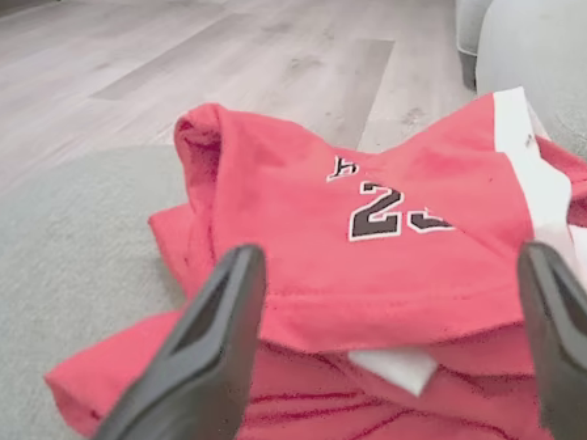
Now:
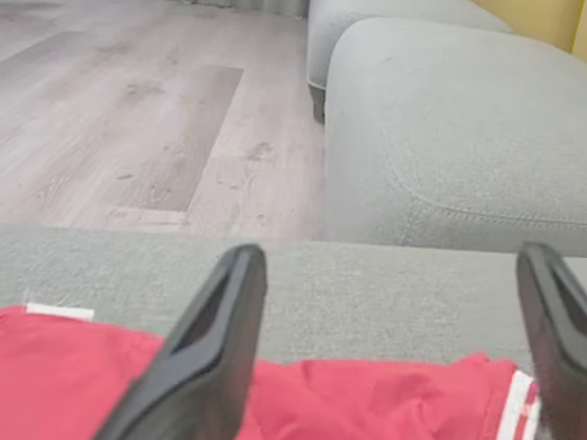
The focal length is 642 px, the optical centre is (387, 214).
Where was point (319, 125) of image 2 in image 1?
[469, 89]
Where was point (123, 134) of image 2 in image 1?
[290, 102]
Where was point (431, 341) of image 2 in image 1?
out of view
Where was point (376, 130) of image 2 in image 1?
[537, 78]
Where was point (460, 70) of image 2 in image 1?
out of view
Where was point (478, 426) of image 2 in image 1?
out of view
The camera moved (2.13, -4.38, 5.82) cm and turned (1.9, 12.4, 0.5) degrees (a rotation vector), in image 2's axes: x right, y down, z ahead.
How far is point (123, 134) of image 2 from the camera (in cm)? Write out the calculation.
Match in image 1: (290, 102)
Lens distortion: small
With the camera's turn undone = (290, 102) rotated by (-1.9, -12.4, -0.5) degrees = (141, 119)
Disparity in x = 141 − 123 = 18 px
Pixels from centre = 141 − 387 = -246 px
Depth = (focal length × move right − pixels from centre × move ahead) / disparity = (642 × 2.13 − (-246) × 5.82) / 18 = (1367.46 − (-1431.72)) / 18 = 2799.18 / 18 = 155.5 cm
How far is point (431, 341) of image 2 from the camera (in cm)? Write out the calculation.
Match in image 1: out of view, so can't triangulate
Depth by eye ≈ 31.6 cm
